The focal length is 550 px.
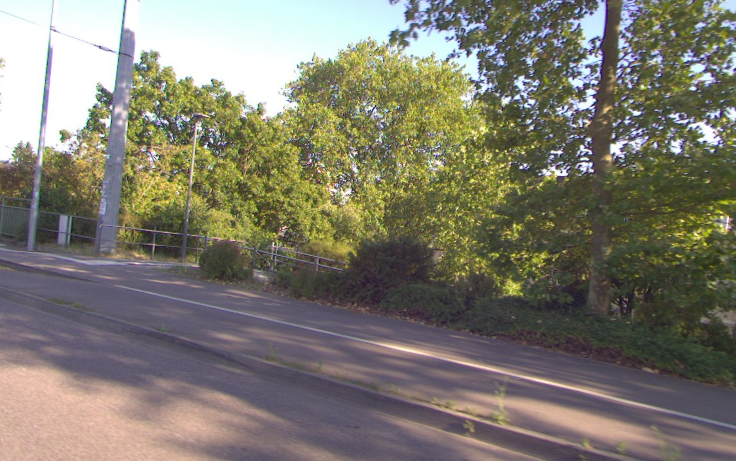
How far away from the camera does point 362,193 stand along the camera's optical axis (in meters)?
35.9

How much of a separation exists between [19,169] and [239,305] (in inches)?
613

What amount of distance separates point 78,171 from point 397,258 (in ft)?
41.5

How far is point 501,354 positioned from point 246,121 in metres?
23.4

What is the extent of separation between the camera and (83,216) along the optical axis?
1861cm

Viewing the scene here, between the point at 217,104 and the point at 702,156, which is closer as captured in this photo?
the point at 702,156

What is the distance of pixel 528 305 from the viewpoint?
9.13 metres

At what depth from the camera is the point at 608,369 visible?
7.21 m

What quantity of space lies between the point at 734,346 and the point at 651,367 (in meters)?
1.83

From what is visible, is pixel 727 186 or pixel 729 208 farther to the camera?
pixel 729 208

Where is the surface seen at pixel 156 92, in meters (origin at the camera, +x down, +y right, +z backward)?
(-6.14, -9.74, -26.86)

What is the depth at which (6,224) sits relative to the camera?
19.4 m

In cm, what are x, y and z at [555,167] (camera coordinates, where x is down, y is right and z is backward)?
(-108, 335, -952)

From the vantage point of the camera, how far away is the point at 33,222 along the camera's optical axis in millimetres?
17494

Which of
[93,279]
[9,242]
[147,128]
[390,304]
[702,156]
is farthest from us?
[147,128]

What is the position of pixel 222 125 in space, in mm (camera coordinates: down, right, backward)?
(-5605, -8002, -31687)

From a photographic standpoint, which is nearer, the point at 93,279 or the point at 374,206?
the point at 93,279

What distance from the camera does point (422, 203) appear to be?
35338 mm

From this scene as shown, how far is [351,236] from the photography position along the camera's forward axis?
60.8 feet

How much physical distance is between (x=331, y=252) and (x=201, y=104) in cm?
1347

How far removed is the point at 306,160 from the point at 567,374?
35131mm

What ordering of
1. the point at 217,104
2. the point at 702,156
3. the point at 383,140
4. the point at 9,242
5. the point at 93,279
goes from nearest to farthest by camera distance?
the point at 702,156 → the point at 93,279 → the point at 9,242 → the point at 217,104 → the point at 383,140

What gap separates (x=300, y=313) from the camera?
31.6 ft
